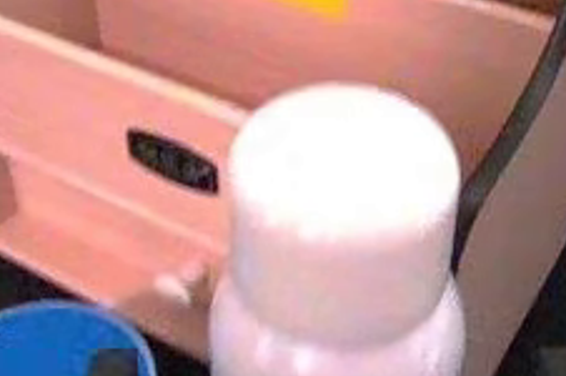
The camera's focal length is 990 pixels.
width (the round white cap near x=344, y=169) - 3.2 centimeters
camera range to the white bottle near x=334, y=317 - 14.3 centimeters
